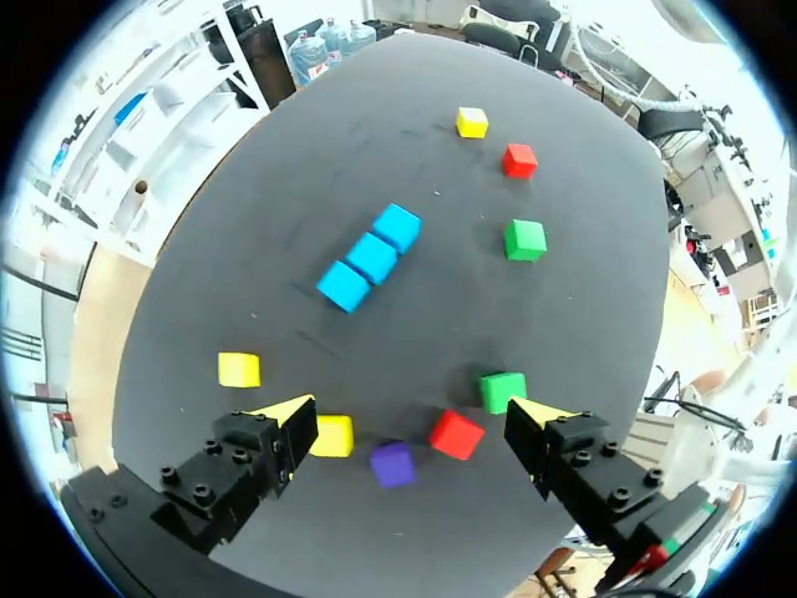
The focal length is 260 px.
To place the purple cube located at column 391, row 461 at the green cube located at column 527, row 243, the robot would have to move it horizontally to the right in the image.
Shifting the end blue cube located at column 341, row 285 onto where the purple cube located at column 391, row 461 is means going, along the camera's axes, 42mm right, 141mm down and 30mm back.
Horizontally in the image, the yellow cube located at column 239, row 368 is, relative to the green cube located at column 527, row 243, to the left.
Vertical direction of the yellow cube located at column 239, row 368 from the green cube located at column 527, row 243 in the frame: down
